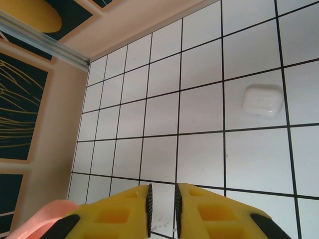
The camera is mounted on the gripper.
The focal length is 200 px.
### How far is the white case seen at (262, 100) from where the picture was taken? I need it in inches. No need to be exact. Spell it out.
Twelve inches

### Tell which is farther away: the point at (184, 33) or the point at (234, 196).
The point at (184, 33)

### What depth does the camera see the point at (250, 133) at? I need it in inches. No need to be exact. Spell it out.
Thirteen inches

